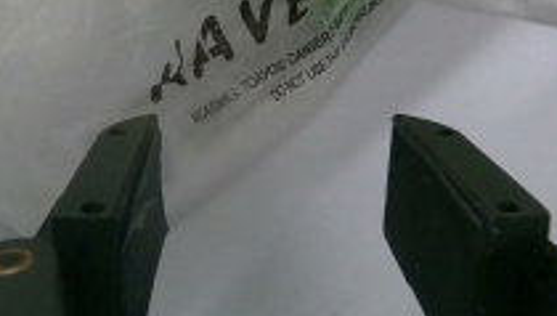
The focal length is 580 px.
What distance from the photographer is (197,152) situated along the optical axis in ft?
0.53

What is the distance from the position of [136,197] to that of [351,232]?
0.10 metres

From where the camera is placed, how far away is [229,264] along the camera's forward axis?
0.16 meters

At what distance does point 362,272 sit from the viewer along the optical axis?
6.26 inches

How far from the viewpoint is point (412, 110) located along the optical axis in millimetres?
184

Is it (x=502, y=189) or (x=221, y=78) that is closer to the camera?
(x=502, y=189)

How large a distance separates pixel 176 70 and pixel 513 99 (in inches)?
4.42

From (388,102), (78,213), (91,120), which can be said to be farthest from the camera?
(388,102)

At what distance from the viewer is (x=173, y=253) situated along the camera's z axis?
0.509 feet

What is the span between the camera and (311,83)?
176mm

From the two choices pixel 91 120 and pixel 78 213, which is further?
pixel 91 120

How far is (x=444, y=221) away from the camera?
83 mm

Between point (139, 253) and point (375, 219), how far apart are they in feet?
0.32

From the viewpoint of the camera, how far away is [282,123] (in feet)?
0.57

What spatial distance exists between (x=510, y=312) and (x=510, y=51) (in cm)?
14.2

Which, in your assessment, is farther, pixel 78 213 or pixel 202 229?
pixel 202 229

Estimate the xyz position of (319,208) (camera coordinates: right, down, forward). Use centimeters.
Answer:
(1.1, 1.4, 16.6)

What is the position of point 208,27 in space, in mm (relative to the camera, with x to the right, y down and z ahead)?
(-18, -34, 146)

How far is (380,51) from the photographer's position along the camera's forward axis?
193 millimetres

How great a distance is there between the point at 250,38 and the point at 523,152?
9.0 cm

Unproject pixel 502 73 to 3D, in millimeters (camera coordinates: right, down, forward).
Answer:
(73, -28, 195)

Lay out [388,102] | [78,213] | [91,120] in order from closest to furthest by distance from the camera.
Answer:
[78,213], [91,120], [388,102]

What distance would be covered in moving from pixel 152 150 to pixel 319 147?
0.09 meters
